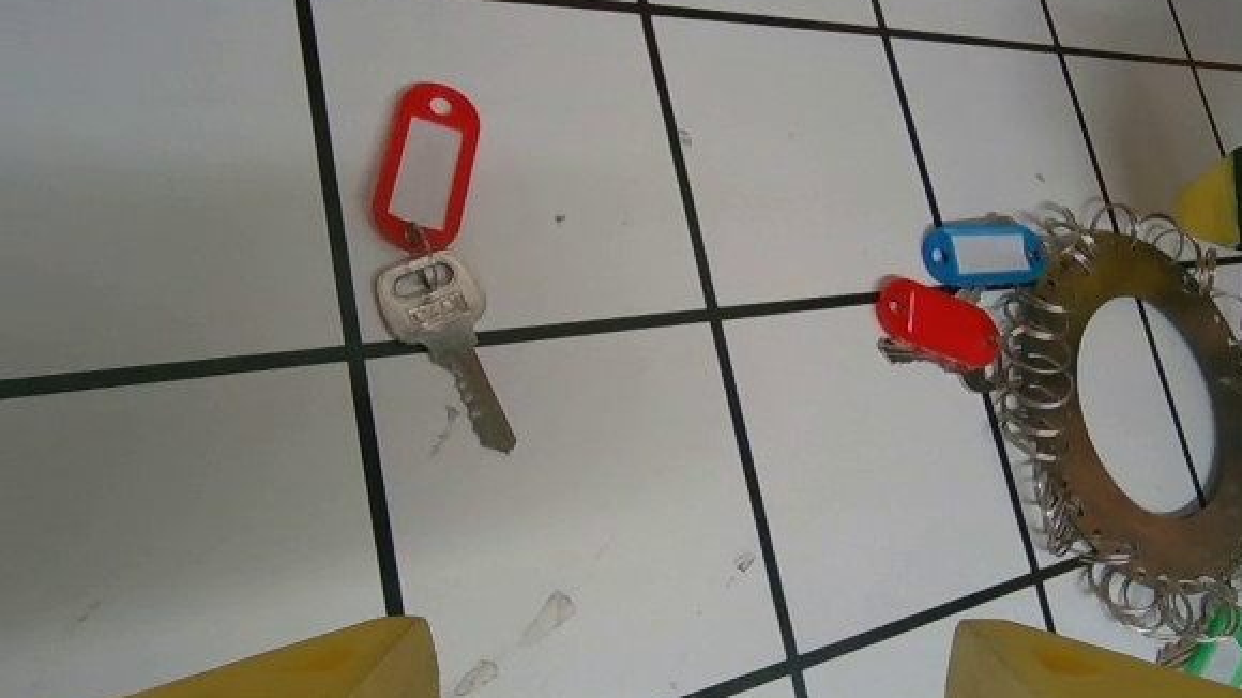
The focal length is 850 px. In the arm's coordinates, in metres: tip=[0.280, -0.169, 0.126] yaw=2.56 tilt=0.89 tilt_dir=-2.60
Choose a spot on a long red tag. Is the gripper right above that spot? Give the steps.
Long red tag: at (425, 172)
Where the gripper would land: (448, 641)
Gap right in the image ≈ -0.017 m
Gap up in the image ≈ 0.115 m
Image right, in the arm's axes = (cos(yaw), sin(yaw)) = (cos(2.56), sin(2.56)) = (-0.836, 0.549)
Image up, in the arm's axes = (-sin(yaw), cos(yaw)) = (-0.549, -0.836)
Move = gap right × image right + gap up × image up = -0.017 × (-0.836, 0.549) + 0.115 × (-0.549, -0.836) = (-0.049, -0.105) m
Target = tip + move = (0.280, -0.169) + (-0.049, -0.105) = (0.231, -0.274) m
Length of the move = √((-0.049)² + (-0.105)²) = 0.116 m
Lined up (within 0.02 m)? 0.116 ≥ 0.02, so no
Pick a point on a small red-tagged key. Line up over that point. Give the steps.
Small red-tagged key: at (936, 320)
Where the gripper would land: (448, 641)
Gap right in the image ≈ 0.150 m
Gap up in the image ≈ 0.100 m
Image right, in the arm's axes = (cos(yaw), sin(yaw)) = (cos(2.56), sin(2.56)) = (-0.836, 0.549)
Image up, in the arm's axes = (-sin(yaw), cos(yaw)) = (-0.549, -0.836)
Move = gap right × image right + gap up × image up = 0.150 × (-0.836, 0.549) + 0.100 × (-0.549, -0.836) = (-0.180, -0.001) m
Target = tip + move = (0.280, -0.169) + (-0.180, -0.001) = (0.100, -0.170) m
Length of the move = √((-0.180)² + (-0.001)²) = 0.180 m
Already lined up (within 0.02 m)? 0.180 ≥ 0.02, so no
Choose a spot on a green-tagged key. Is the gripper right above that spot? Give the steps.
Green-tagged key: at (1221, 641)
Where the gripper would land: (448, 641)
Gap right in the image ≈ 0.280 m
Gap up in the image ≈ -0.002 m
Image right, in the arm's axes = (cos(yaw), sin(yaw)) = (cos(2.56), sin(2.56)) = (-0.836, 0.549)
Image up, in the arm's axes = (-sin(yaw), cos(yaw)) = (-0.549, -0.836)
Move = gap right × image right + gap up × image up = 0.280 × (-0.836, 0.549) + (-0.002) × (-0.549, -0.836) = (-0.233, 0.155) m
Target = tip + move = (0.280, -0.169) + (-0.233, 0.155) = (0.047, -0.014) m
Length of the move = √((-0.233)² + 0.155²) = 0.280 m
Lined up (within 0.02 m)? 0.280 ≥ 0.02, so no
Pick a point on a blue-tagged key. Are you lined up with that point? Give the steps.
Blue-tagged key: at (983, 249)
Where the gripper would land: (448, 641)
Gap right in the image ≈ 0.176 m
Gap up in the image ≈ 0.131 m
Image right, in the arm's axes = (cos(yaw), sin(yaw)) = (cos(2.56), sin(2.56)) = (-0.836, 0.549)
Image up, in the arm's axes = (-sin(yaw), cos(yaw)) = (-0.549, -0.836)
Move = gap right × image right + gap up × image up = 0.176 × (-0.836, 0.549) + 0.131 × (-0.549, -0.836) = (-0.219, -0.013) m
Target = tip + move = (0.280, -0.169) + (-0.219, -0.013) = (0.061, -0.182) m
Length of the move = √((-0.219)² + (-0.013)²) = 0.219 m
Lined up (within 0.02 m)? 0.219 ≥ 0.02, so no
